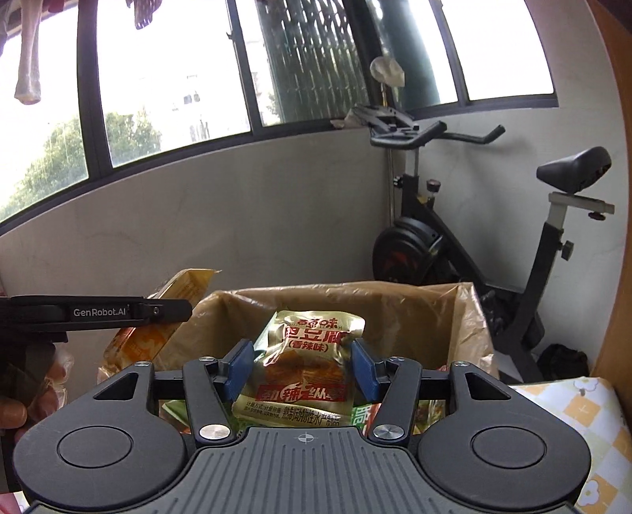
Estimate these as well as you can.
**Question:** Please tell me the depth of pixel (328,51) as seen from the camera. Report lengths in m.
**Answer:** 1.411 meters.

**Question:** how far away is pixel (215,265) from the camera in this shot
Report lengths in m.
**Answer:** 1.220 meters.

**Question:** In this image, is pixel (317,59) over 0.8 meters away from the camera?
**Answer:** Yep.

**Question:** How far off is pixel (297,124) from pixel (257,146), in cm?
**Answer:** 30.5 centimeters.

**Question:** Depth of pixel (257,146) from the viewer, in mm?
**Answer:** 1164 millimeters.

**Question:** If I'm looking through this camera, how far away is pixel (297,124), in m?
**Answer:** 1.331 meters.

